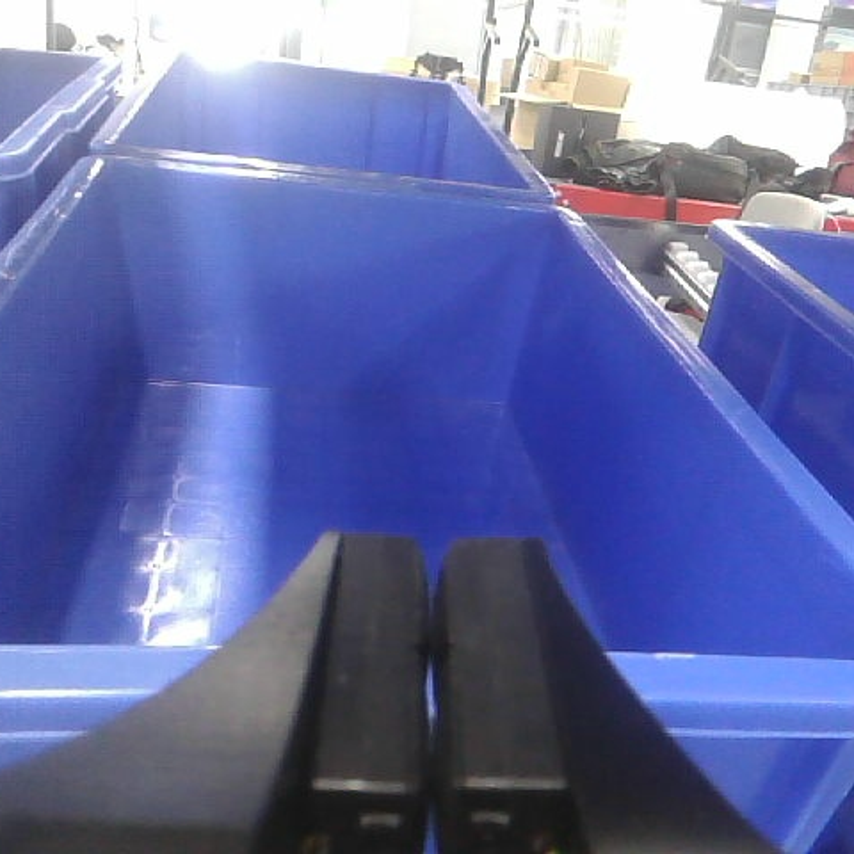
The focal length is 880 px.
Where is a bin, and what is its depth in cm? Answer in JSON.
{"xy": [415, 132], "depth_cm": 104.1}
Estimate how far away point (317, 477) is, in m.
0.587
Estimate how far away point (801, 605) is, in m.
0.332
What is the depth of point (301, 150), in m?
1.040
